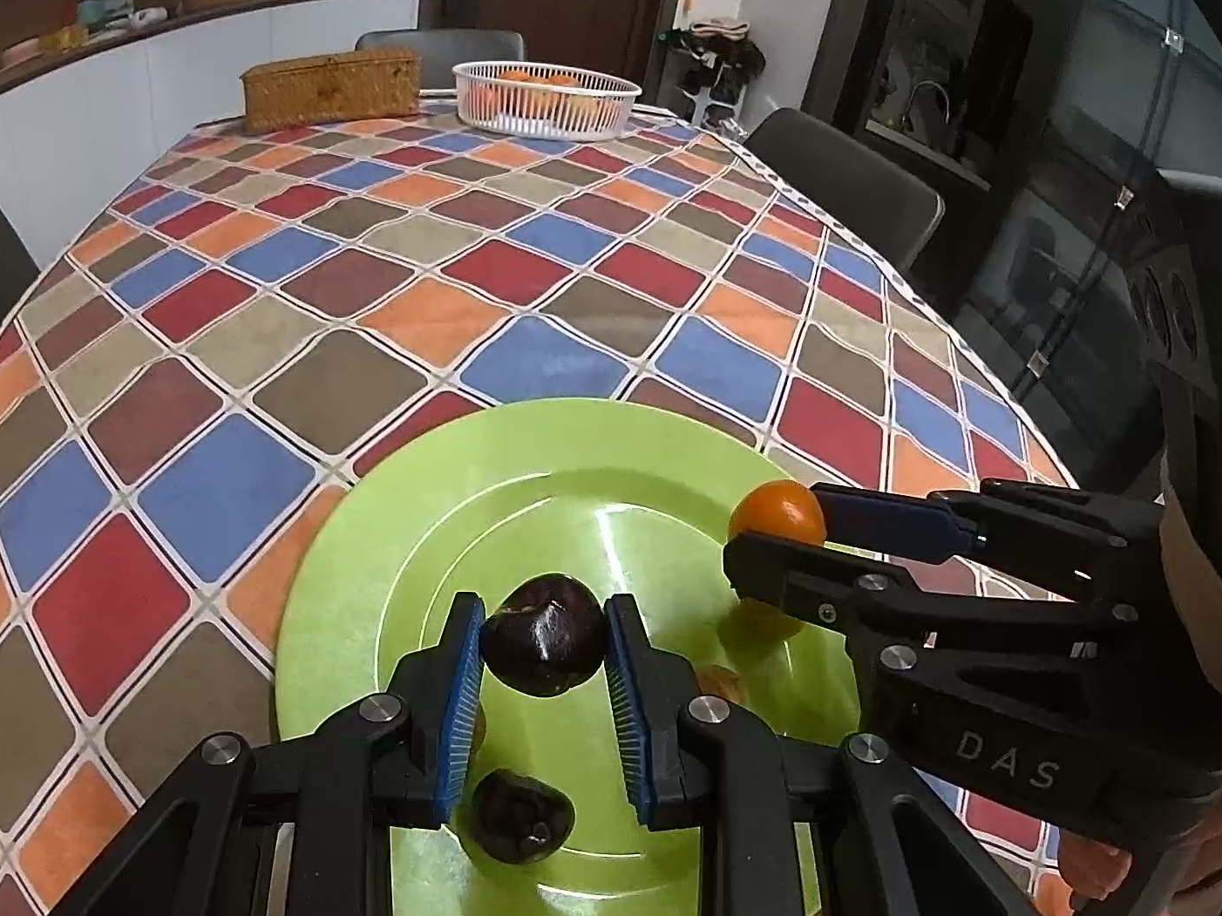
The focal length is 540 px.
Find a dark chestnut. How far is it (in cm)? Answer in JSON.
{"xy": [544, 647], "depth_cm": 10.3}
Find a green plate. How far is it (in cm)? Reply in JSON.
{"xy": [391, 543], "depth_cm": 18.0}
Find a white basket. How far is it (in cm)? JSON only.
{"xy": [547, 98], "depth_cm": 55.2}
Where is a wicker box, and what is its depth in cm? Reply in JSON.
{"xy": [328, 89], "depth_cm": 55.0}
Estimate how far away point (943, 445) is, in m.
0.288
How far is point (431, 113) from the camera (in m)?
0.636
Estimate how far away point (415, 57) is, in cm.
56.5
